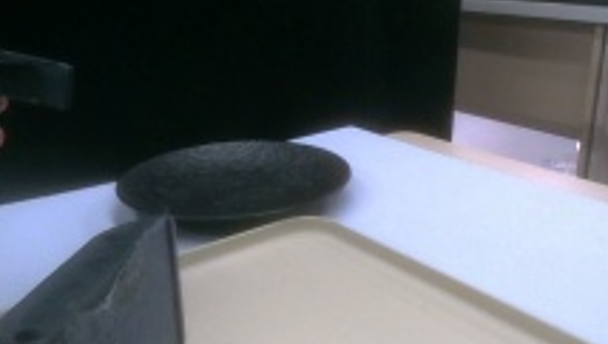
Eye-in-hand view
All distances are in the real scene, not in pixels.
**Question:** dist the point at (109,245) to the point at (137,334)?
**Answer:** around 1.3 cm

**Question:** dist the point at (112,294) to the point at (112,334)?
**Answer:** around 0.5 cm

**Question:** dist the point at (75,277) to the point at (66,81)?
**Answer:** around 29.0 cm

**Question:** Say the depth of the point at (66,81).
**Answer:** around 34.4 cm

**Question:** What is the depth value of the point at (112,294)?
**Answer:** around 7.7 cm

**Question:** depth of the point at (66,92)
**Answer:** around 34.4 cm

